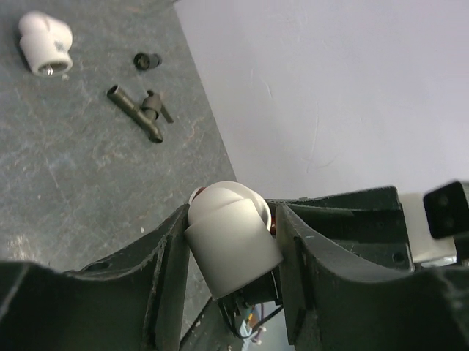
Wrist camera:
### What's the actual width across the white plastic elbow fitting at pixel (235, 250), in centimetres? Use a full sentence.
The true width of the white plastic elbow fitting at pixel (235, 250) is 4.1 centimetres.

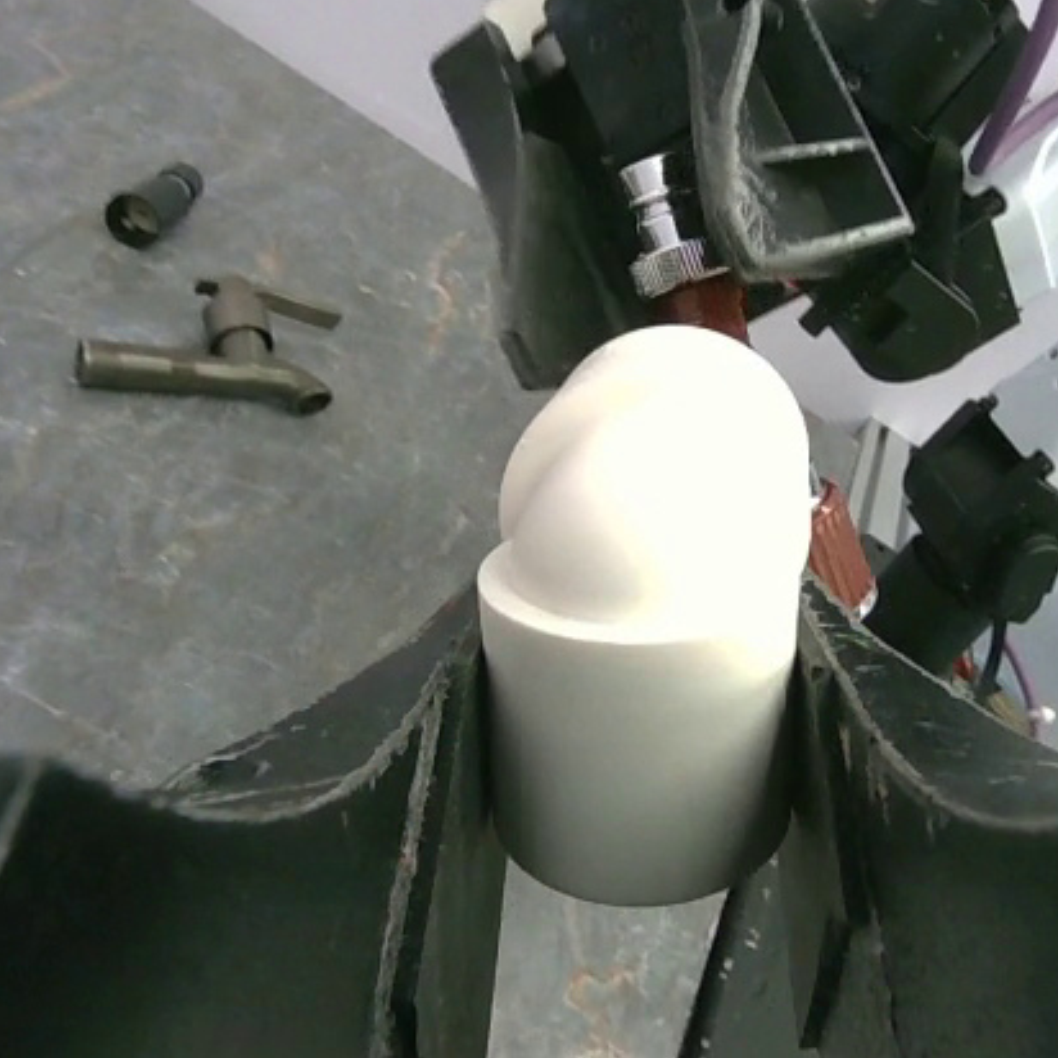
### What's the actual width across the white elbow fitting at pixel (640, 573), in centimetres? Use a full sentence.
The true width of the white elbow fitting at pixel (640, 573) is 3.2 centimetres.

